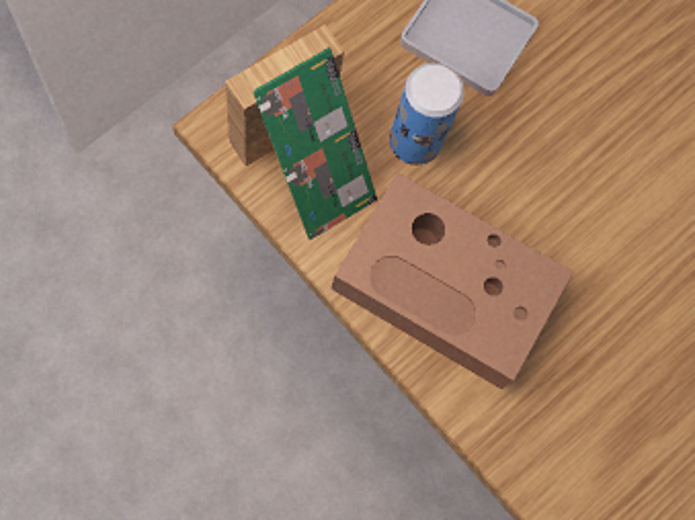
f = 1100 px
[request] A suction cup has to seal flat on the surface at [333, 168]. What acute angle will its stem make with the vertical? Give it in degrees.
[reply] approx. 57°
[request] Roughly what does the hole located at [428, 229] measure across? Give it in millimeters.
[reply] approx. 32mm
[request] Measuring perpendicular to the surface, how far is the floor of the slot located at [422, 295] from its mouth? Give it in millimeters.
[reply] approx. 4mm
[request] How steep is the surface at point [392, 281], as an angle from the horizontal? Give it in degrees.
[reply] approx. 0°
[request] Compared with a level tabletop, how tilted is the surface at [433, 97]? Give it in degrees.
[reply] approx. 0°
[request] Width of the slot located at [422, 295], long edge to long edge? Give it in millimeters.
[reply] approx. 42mm
